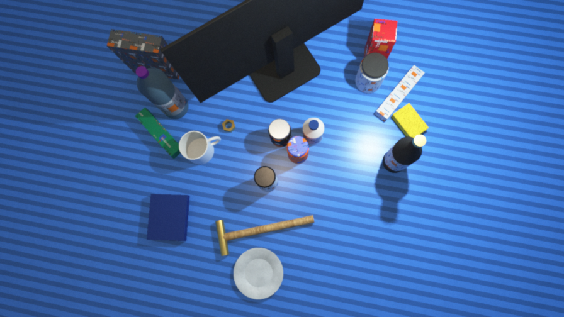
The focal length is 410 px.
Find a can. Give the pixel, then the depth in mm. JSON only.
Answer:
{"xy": [265, 178], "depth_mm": 1233}

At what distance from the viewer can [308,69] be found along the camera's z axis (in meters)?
1.409

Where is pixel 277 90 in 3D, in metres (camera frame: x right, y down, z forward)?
(-0.016, -0.231, 1.401)

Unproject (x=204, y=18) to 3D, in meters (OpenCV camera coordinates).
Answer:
(-0.274, -0.498, 1.473)

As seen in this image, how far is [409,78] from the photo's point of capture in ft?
4.454

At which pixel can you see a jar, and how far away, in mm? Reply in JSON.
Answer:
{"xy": [371, 72], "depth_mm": 1260}

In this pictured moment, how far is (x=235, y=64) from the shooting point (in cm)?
118.6

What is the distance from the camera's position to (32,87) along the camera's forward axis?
1.456m

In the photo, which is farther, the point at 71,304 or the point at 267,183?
the point at 71,304

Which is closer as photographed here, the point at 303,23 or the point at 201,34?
the point at 201,34

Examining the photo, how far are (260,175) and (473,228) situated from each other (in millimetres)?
688

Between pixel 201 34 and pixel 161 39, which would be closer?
pixel 201 34

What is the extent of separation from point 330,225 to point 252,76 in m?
0.565

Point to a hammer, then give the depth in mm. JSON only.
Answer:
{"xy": [255, 231], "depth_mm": 1302}

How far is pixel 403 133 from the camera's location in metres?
1.360

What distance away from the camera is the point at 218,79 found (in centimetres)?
121.5

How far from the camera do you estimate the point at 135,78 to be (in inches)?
56.83

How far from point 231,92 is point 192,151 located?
0.789ft

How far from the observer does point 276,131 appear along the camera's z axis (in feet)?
4.177

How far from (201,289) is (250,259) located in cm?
18.0
